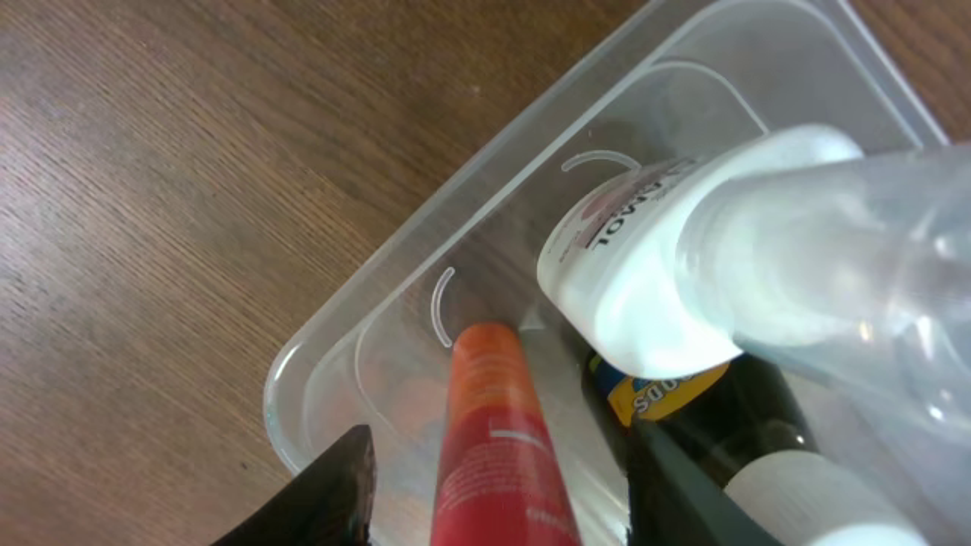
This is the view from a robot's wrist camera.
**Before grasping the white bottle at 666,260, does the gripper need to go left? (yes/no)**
no

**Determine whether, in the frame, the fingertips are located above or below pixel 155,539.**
above

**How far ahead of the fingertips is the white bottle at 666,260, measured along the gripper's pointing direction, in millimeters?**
around 11 mm

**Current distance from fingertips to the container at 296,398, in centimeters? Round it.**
around 4 cm

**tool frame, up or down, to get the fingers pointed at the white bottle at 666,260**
up

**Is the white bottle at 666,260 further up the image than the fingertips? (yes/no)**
yes

